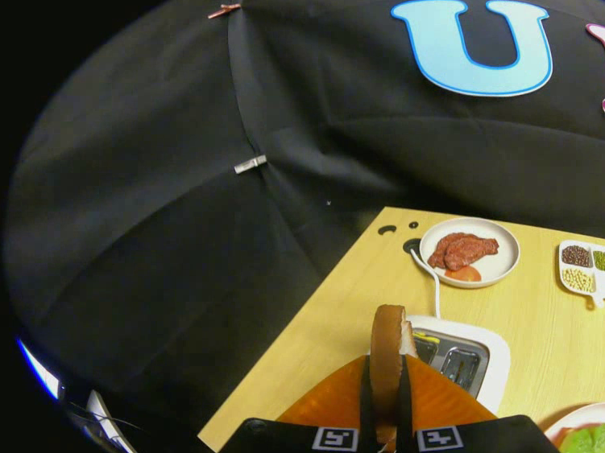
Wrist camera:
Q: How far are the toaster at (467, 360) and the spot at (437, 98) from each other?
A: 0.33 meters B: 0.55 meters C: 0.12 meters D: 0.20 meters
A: B
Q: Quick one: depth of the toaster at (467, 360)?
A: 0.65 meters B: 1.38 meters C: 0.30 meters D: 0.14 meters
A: D
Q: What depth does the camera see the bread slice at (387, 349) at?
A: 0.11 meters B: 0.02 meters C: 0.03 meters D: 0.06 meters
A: A
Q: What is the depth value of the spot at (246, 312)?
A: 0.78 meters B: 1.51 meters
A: A
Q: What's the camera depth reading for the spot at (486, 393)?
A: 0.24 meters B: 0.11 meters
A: B
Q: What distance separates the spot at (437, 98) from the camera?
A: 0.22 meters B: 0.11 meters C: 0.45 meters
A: C
